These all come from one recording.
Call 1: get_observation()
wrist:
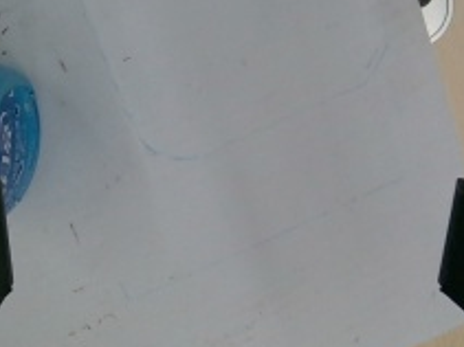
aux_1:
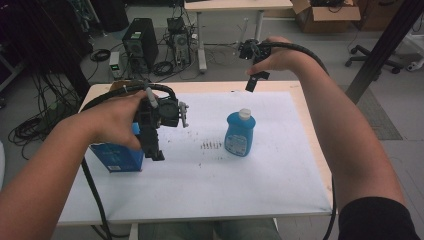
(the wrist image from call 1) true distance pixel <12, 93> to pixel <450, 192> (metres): 0.294
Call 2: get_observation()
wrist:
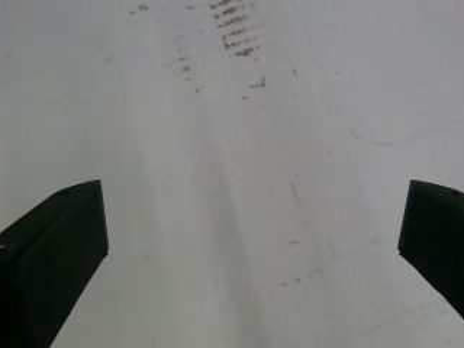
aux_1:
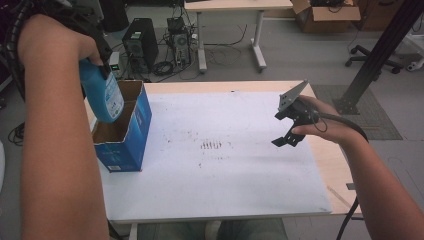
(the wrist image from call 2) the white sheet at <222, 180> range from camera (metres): 0.252
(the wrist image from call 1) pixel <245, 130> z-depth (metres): 0.315
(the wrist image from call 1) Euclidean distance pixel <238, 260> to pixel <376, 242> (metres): 0.099
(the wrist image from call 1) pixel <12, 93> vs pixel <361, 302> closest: pixel <12, 93>
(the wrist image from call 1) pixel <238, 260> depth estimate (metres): 0.329
